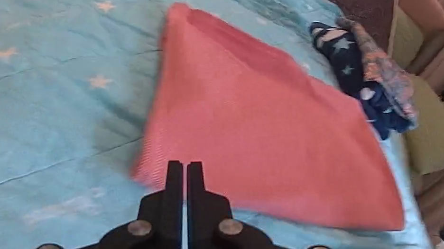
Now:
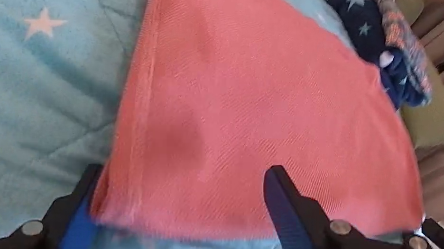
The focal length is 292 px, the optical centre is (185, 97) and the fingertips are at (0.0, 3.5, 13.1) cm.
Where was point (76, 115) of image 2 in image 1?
[122, 132]
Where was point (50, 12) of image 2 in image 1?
[103, 75]
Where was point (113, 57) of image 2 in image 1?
[143, 102]
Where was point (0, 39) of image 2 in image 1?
[74, 90]
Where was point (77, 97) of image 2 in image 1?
[122, 122]
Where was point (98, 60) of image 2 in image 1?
[134, 103]
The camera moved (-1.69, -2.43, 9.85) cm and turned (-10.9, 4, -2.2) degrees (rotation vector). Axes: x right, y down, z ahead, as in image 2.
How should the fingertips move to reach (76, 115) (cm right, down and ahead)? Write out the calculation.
Same point in image 1: (122, 132)
Lens distortion: small
With the camera's turn undone = (122, 132) rotated by (10.9, -4, 2.2) degrees = (100, 73)
Shift in y = 73 - 115 = -42 px
Pixels from centre = 73 - 97 = -24 px
Depth = (focal length * move down - pixels from centre * move ahead) / shift = (292 * (-2.43) - (-24) * 9.85) / (-42) = (-709.56 - (-236.4)) / (-42) = -473.16 / (-42) = 11.3 cm
Right of the camera ~ -4.4 cm
Down from the camera ~ 0.7 cm
From the fingertips = (right, down, depth) - fingertips = (-4.4, 0.7, 11.3) - (0.0, 3.5, 13.1) = (-4.4, -2.8, -1.8) cm
Between the fingers? no
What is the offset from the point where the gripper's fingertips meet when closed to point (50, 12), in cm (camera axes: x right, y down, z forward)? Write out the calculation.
Same point in image 1: (103, 75)
Lens distortion: too large to triangulate
Estimated depth ~ 14.2 cm
Right of the camera ~ -7.3 cm
Down from the camera ~ -4.6 cm
From the fingertips = (right, down, depth) - fingertips = (-7.3, -4.6, 14.2) - (0.0, 3.5, 13.1) = (-7.3, -8.1, 1.1) cm
Between the fingers? no
